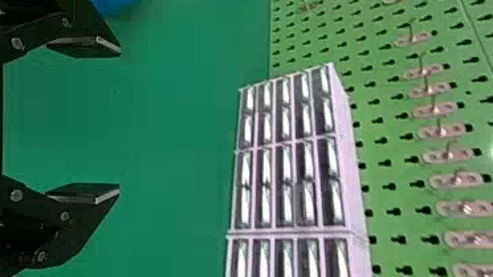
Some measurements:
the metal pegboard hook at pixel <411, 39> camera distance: 0.68 m
